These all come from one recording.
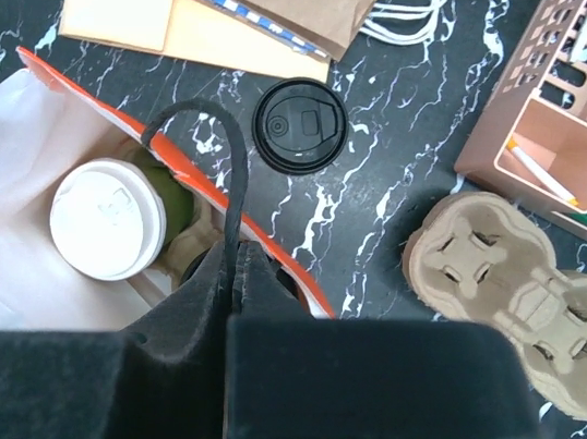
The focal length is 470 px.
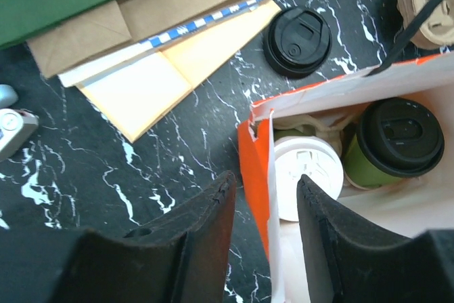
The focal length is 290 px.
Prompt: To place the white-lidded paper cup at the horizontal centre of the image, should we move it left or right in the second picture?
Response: left

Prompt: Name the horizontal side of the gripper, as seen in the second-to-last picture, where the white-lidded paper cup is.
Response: left

